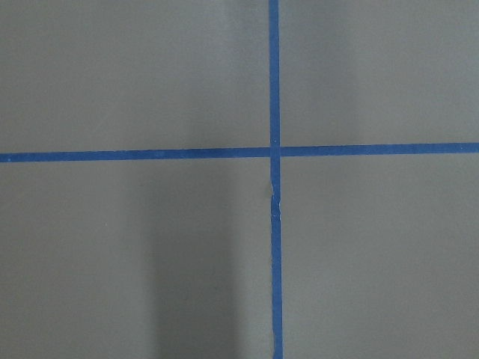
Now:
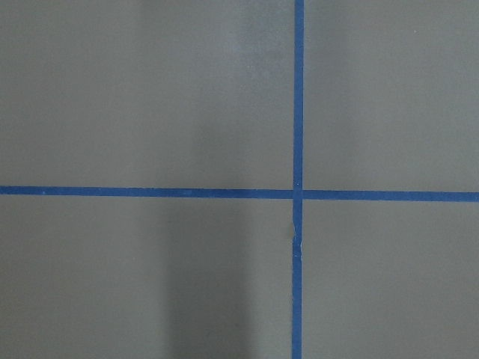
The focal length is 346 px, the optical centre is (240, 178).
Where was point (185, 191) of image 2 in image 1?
[158, 152]
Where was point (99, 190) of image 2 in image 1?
[68, 155]
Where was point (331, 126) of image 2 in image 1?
[309, 78]
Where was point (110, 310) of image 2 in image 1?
[85, 278]
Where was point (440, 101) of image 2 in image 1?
[423, 47]
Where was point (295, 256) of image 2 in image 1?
[273, 216]
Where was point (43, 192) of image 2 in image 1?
[9, 159]
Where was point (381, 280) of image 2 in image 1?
[363, 238]
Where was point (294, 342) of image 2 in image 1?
[275, 303]
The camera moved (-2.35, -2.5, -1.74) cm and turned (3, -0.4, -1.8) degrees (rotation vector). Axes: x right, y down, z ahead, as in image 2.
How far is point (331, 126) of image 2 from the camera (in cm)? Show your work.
In image 1: (309, 78)
Lens distortion: small
Corrected for the turn = (309, 78) rotated by (-3, 0.4, 1.8) degrees = (313, 99)
Shift in y = 99 - 126 = -27 px
Pixels from centre = 99 - 178 = -79 px
Depth = (focal length * move down - pixels from centre * move ahead) / shift = (346 * (-2.5) - (-79) * (-1.74)) / (-27) = (-865 - 137.46) / (-27) = -1002.46 / (-27) = 37.1 cm
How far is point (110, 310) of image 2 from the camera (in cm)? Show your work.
In image 1: (85, 278)
Lens distortion: small
Corrected for the turn = (85, 278) rotated by (-3, 0.4, 1.8) degrees = (82, 293)
Shift in x = 82 - 110 = -28 px
Pixels from centre = 82 - 240 = -158 px
Depth = (focal length * move right - pixels from centre * move ahead) / shift = (346 * (-2.35) - (-158) * (-1.74)) / (-28) = (-813.1 - 274.92) / (-28) = -1088.02 / (-28) = 38.9 cm
